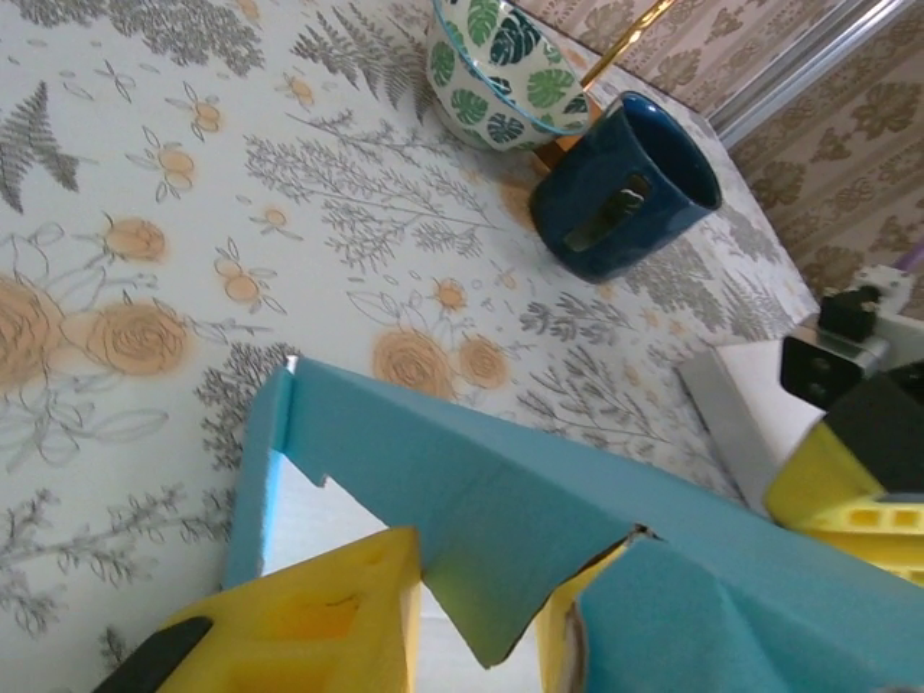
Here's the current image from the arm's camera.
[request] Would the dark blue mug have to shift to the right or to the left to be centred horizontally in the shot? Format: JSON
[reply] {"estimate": "left"}
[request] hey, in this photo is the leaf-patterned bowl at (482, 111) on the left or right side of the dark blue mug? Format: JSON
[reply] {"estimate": "left"}
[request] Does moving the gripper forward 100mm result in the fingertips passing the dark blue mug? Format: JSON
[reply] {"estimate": false}
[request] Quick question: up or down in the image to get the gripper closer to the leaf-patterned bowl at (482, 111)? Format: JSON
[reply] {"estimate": "up"}
